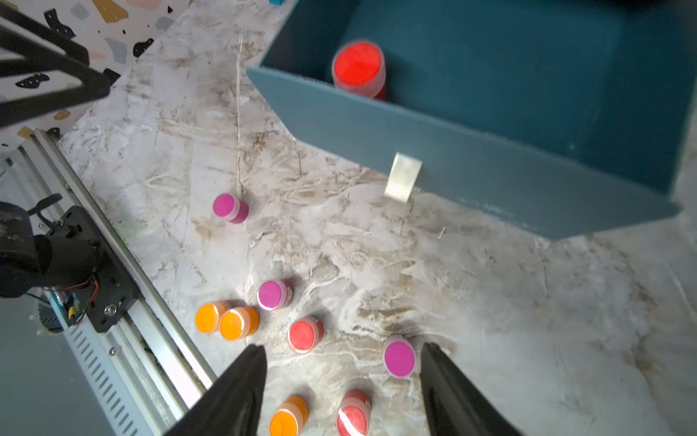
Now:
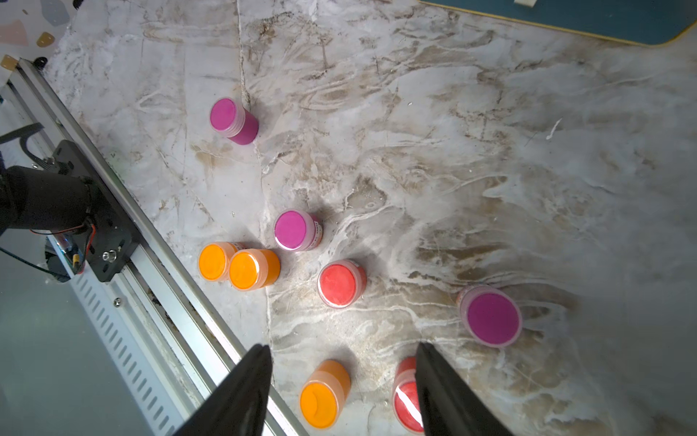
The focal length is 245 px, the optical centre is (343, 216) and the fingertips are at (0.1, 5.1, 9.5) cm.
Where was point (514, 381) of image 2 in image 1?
[419, 404]
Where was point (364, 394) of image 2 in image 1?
[318, 421]
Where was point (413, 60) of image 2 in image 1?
[359, 177]
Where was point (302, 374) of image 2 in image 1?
[272, 407]
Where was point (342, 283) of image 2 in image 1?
[305, 335]
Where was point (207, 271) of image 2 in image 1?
[202, 325]
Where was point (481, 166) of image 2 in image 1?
[400, 253]
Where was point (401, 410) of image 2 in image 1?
[342, 430]
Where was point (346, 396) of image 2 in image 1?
[304, 423]
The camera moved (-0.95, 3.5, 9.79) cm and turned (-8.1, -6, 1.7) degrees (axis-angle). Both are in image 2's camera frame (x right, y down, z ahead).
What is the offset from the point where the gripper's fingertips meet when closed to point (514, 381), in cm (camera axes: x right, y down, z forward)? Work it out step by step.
Match in image 1: (419, 404)
Lens distortion: small
Without the rotation = (419, 404) rotated by (8.1, 6, -1.7) degrees = (445, 357)
Parallax in x = 445 − 514 = -69 px
Pixels from centre = 445 − 343 = 102 px
Depth = (focal length × move right − pixels from centre × move ahead) ÷ parallax = (245 × (-0.95) − 102 × 9.79) ÷ (-69) = (-232.75 − 998.58) ÷ (-69) = -1231.33 ÷ (-69) = 17.8 cm
Right of the camera ≈ 12.5 cm
Down from the camera ≈ 11.2 cm
From the fingertips = (right, down, depth) − fingertips = (12.5, 11.2, 17.8) − (0.1, 5.1, 9.5) = (12.4, 6.1, 8.3) cm
Between the fingers? no
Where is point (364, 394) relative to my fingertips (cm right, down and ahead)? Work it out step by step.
Match in image 1: (318, 421)
Lens distortion: small, but non-square pixels can throw off triangulation
Depth by eye ≈ 20.3 cm
Right of the camera ≈ 1.7 cm
Down from the camera ≈ 13.7 cm
From the fingertips = (right, down, depth) − fingertips = (1.7, 13.7, 20.3) − (0.1, 5.1, 9.5) = (1.6, 8.6, 10.8) cm
Between the fingers? no
